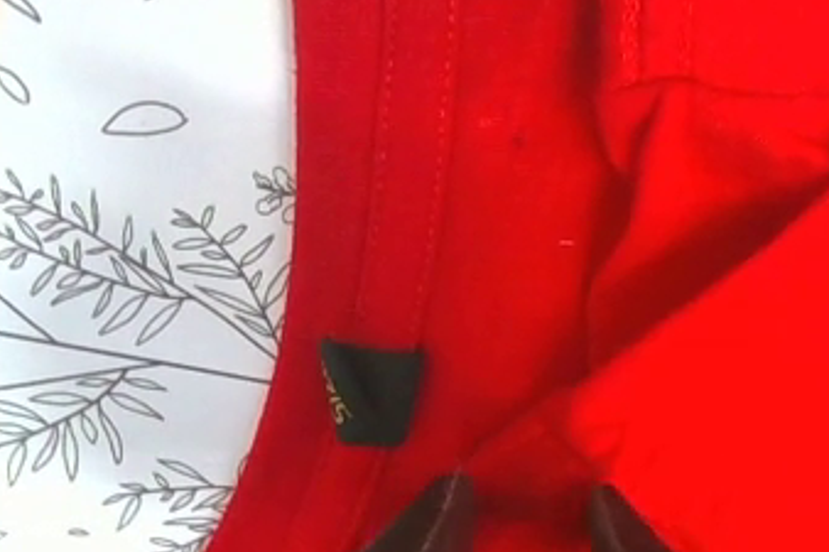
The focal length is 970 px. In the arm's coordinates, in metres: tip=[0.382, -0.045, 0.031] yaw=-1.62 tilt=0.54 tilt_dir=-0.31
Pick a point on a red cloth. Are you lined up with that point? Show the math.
Red cloth: at (827, 170)
Going straight down, the gripper lands at: (518, 485)
Gap right in the picture ~ 0.044 m
Gap up in the picture ~ 0.050 m
Picture right, in the arm's axes = (cos(yaw), sin(yaw)) = (cos(-1.62), sin(-1.62)) = (-0.049, -0.999)
Picture up, in the arm's axes = (-sin(yaw), cos(yaw)) = (0.999, -0.049)
Move = gap right * picture right + gap up * picture up = 0.044 * (-0.049, -0.999) + 0.050 * (0.999, -0.049) = (0.048, -0.046) m
Target = tip + move = (0.382, -0.045) + (0.048, -0.046) = (0.430, -0.091) m
Distance to move = sqrt(0.048**2 + (-0.046)**2) = 0.066 m
Lined up (within 0.02 m)? 0.066 >= 0.02, so no
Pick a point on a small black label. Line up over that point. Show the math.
Small black label: at (374, 383)
Going straight down, the gripper lands at: (518, 485)
Gap right in the picture ~ -0.022 m
Gap up in the picture ~ 0.018 m
Picture right, in the arm's axes = (cos(yaw), sin(yaw)) = (cos(-1.62), sin(-1.62)) = (-0.049, -0.999)
Picture up, in the arm's axes = (-sin(yaw), cos(yaw)) = (0.999, -0.049)
Move = gap right * picture right + gap up * picture up = -0.022 * (-0.049, -0.999) + 0.018 * (0.999, -0.049) = (0.019, 0.021) m
Target = tip + move = (0.382, -0.045) + (0.019, 0.021) = (0.401, -0.024) m
Distance to move = sqrt(0.019**2 + 0.021**2) = 0.028 m
Lined up already (within 0.02 m)? 0.028 >= 0.02, so no
